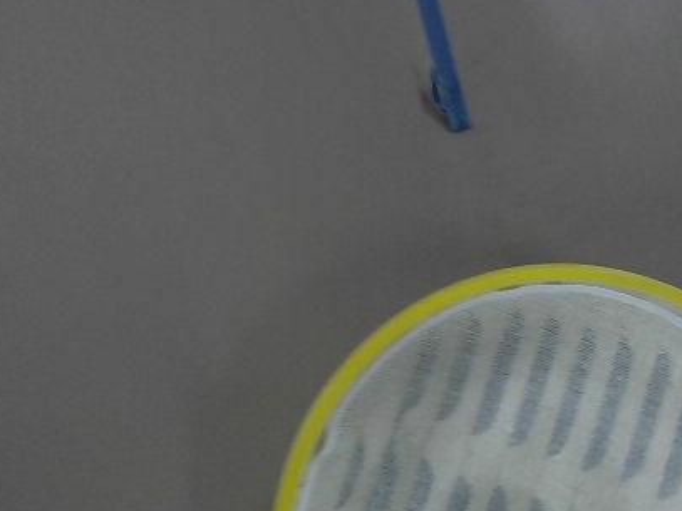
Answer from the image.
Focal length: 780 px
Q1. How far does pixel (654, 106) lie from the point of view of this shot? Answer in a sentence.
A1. From the viewpoint of this photo, pixel (654, 106) is 35.8cm away.

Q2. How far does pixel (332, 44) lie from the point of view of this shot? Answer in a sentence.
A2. From the viewpoint of this photo, pixel (332, 44) is 38.4cm away.

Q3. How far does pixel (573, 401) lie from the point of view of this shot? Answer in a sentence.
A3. From the viewpoint of this photo, pixel (573, 401) is 31.5cm away.

